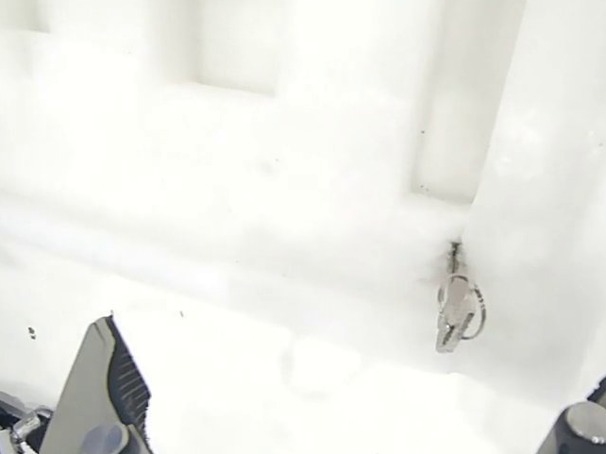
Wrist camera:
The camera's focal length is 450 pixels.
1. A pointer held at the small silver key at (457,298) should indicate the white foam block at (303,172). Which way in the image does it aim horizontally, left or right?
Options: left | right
left
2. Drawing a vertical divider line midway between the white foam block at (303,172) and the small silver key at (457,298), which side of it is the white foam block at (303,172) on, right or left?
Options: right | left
left
